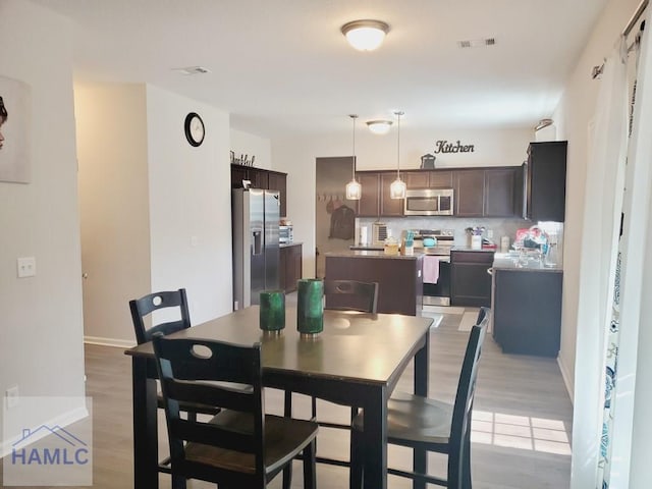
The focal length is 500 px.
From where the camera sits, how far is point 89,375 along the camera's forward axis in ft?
13.9

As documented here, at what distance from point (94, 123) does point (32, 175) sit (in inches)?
86.7

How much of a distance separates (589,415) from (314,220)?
6.55 meters

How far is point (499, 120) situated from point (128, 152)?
4.83 m

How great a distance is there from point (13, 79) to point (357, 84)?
298 cm

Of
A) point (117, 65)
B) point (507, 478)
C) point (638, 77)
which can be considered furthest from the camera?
point (117, 65)

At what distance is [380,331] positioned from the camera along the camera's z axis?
7.67ft

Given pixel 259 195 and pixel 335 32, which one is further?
pixel 259 195

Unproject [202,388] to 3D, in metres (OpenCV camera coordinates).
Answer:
(-0.42, 0.49, 1.71)

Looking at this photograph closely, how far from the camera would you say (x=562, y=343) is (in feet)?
14.8

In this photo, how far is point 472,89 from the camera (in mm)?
5117

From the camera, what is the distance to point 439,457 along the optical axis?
2.84 m

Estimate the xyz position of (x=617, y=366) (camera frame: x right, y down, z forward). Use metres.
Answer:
(1.05, 0.44, 1.81)

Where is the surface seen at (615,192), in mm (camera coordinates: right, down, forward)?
(1249, -226, 2152)

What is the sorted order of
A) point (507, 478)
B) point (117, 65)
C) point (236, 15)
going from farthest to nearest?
point (117, 65) > point (236, 15) > point (507, 478)

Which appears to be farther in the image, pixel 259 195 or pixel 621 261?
pixel 259 195

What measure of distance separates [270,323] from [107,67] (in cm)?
321

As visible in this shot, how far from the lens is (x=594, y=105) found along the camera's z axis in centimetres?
346

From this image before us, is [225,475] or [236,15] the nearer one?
[225,475]

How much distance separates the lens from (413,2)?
3.02 meters

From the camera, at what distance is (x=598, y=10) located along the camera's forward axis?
10.2 feet

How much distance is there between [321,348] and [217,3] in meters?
2.22

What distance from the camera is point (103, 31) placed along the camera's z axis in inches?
138
